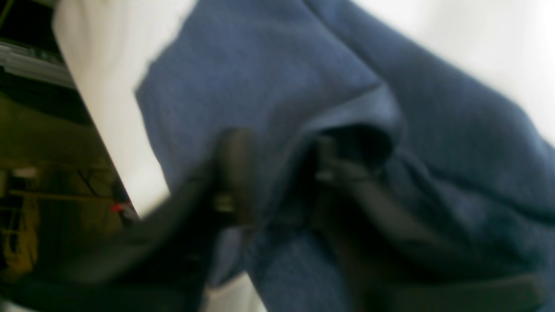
the point at <477, 71> camera range ... 11 centimeters
